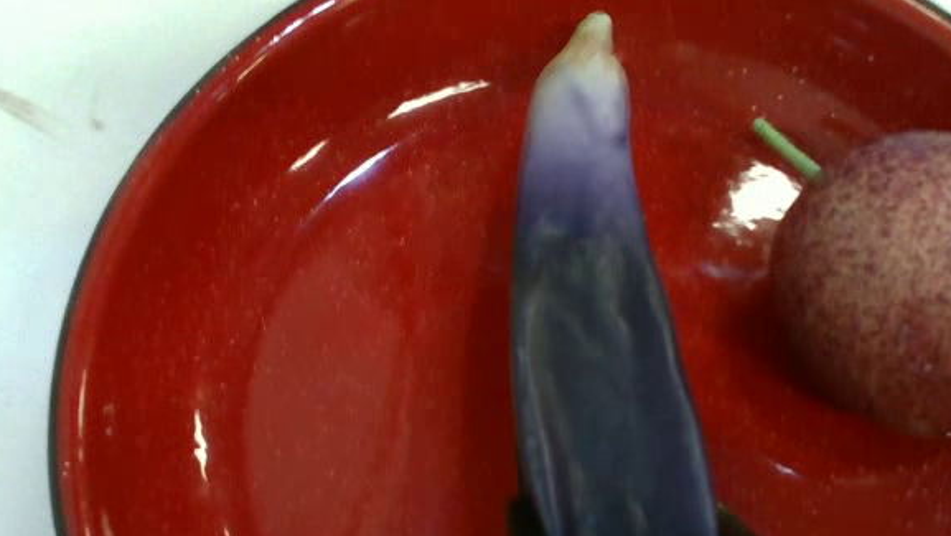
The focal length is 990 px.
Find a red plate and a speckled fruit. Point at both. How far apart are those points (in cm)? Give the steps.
Red plate: pixel (241, 484), depth ≈ 24.9 cm
Speckled fruit: pixel (884, 300), depth ≈ 19.8 cm
Gap in the image plane ≈ 14.3 cm
Depth gap = 24.9 - 19.8 = 5.1 cm
Total distance = sqrt(gap in the image plane^2 + depth gap^2) = sqrt(14.3^2 + 5.1^2) = 15.2 cm
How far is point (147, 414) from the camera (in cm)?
24.3
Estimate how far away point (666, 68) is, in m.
0.269
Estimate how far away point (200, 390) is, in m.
0.254
